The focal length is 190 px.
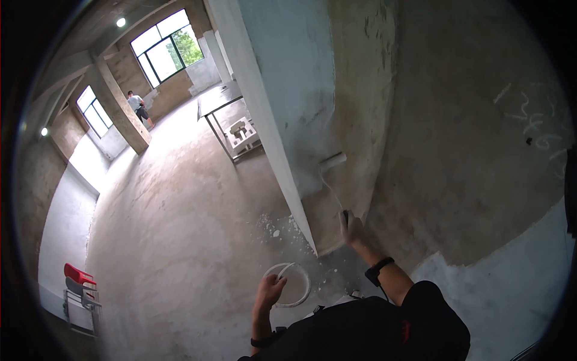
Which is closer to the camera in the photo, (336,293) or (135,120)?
(336,293)

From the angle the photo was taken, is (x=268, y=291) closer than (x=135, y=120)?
Yes

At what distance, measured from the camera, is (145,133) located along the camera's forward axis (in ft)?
11.564

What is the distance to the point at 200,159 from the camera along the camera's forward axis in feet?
8.710

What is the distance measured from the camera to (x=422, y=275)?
0.865 metres

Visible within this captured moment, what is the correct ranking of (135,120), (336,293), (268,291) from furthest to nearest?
(135,120)
(336,293)
(268,291)

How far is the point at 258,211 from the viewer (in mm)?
1977

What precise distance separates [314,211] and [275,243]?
3.266 feet

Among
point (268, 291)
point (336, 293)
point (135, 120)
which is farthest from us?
point (135, 120)

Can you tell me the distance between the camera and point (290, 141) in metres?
0.487

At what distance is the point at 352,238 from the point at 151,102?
7137 mm

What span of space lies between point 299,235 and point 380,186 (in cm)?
97.5

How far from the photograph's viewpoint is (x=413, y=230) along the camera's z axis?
0.836 meters

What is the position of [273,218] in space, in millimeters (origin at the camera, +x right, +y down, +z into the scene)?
(-249, 277, 1827)

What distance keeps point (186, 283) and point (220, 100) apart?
2108 mm

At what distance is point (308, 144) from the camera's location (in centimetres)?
52.9

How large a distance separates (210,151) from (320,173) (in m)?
2.711

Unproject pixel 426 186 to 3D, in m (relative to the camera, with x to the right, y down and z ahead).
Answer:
(0.513, -0.016, 0.612)

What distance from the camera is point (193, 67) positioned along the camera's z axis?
14.664ft

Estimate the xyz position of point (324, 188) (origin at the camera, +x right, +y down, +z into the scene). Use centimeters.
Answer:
(10.3, -1.1, 74.1)

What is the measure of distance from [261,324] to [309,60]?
2.159ft

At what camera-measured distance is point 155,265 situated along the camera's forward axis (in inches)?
62.96
